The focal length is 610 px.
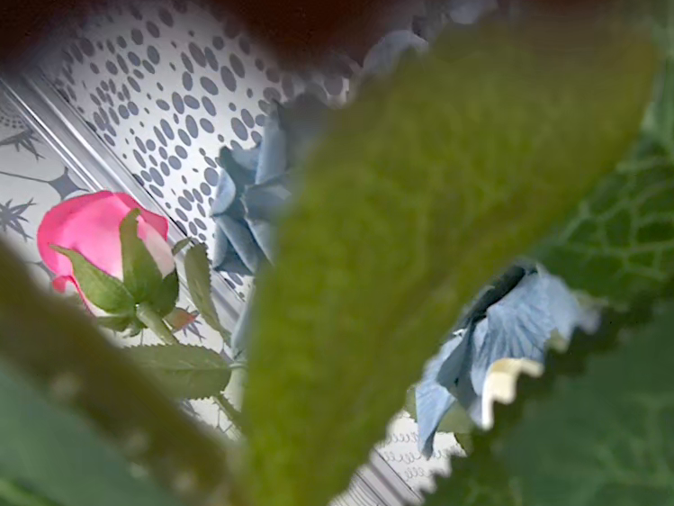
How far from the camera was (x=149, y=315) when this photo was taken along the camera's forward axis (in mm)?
305

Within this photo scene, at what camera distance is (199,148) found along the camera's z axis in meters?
0.617

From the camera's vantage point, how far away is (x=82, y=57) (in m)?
0.664

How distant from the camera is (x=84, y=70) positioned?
678 mm

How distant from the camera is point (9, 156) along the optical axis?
73.6cm

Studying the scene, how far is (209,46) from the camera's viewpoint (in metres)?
0.519

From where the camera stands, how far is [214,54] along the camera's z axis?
520mm
